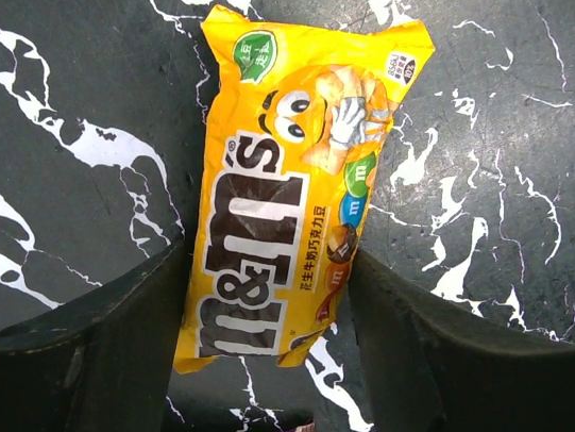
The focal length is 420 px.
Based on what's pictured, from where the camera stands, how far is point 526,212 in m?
0.150

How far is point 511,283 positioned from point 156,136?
139 mm

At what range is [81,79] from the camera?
0.129 meters

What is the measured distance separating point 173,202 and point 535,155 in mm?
125

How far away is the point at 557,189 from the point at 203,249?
0.123 meters

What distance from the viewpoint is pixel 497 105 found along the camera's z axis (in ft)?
0.450

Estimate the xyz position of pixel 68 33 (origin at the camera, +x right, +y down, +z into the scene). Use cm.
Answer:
(-6.8, -5.7, 12.5)

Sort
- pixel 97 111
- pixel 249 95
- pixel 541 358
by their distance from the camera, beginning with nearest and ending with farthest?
pixel 541 358 < pixel 249 95 < pixel 97 111

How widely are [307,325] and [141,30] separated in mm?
105

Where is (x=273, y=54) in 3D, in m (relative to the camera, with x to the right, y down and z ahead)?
(-0.004, -0.043, 0.109)

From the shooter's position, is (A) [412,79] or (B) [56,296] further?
(B) [56,296]

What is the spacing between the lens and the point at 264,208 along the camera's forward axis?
11.7 centimetres

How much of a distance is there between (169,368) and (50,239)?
0.215 feet

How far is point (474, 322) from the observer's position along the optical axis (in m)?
0.084

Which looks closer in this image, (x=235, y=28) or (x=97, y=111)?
(x=235, y=28)

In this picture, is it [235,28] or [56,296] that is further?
[56,296]

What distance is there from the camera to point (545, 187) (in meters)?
0.147

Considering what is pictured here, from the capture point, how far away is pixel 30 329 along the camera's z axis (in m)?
0.073

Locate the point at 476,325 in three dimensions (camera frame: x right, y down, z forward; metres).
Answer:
(0.037, 0.021, 0.082)

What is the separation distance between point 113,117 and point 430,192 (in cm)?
11.0

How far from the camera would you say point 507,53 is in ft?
0.433

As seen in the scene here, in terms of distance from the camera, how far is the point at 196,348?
138 mm

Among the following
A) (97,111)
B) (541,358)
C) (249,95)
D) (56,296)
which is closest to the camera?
(541,358)
